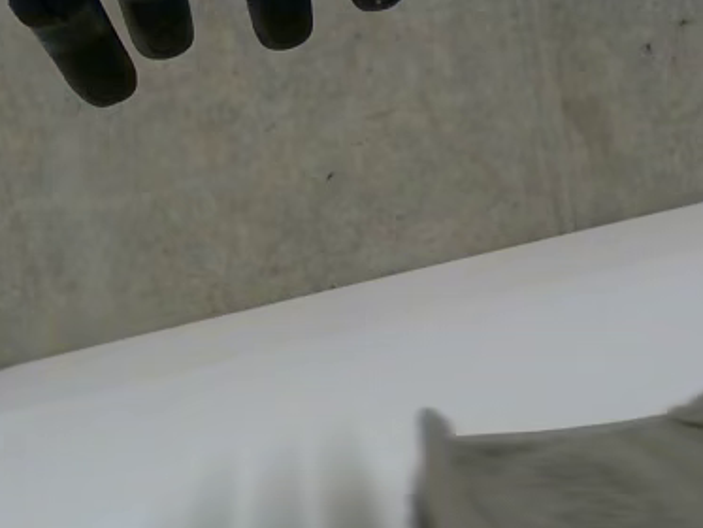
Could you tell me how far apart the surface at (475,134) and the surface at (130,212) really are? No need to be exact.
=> 31 cm
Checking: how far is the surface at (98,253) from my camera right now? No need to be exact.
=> 65 cm
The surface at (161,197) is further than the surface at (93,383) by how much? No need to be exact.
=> 9 cm
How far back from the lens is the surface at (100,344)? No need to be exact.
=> 67 cm
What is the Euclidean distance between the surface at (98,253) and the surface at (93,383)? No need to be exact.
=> 14 cm
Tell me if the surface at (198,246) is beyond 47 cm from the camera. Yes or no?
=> Yes
